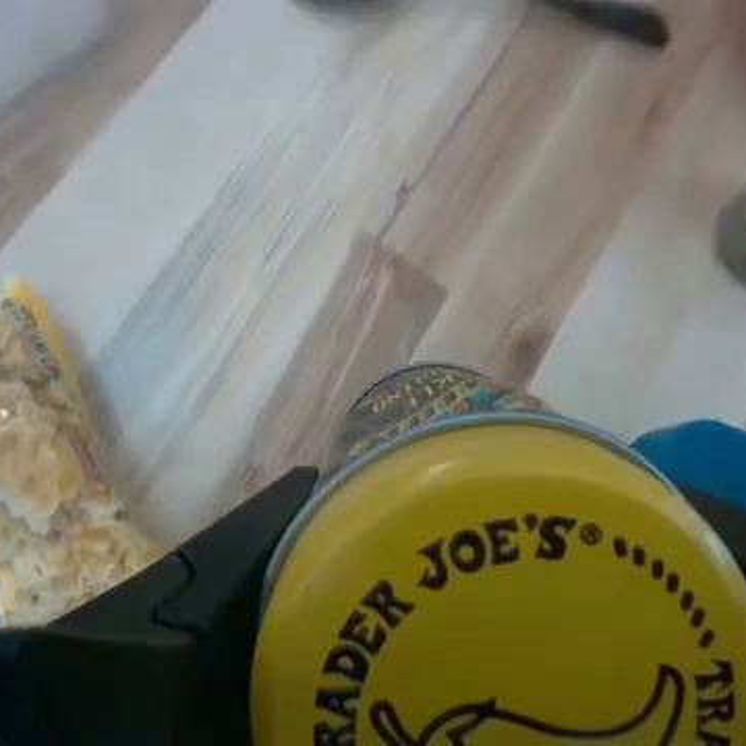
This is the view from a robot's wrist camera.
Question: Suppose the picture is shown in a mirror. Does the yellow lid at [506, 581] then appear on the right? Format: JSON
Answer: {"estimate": "no"}

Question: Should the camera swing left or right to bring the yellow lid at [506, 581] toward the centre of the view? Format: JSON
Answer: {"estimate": "right"}

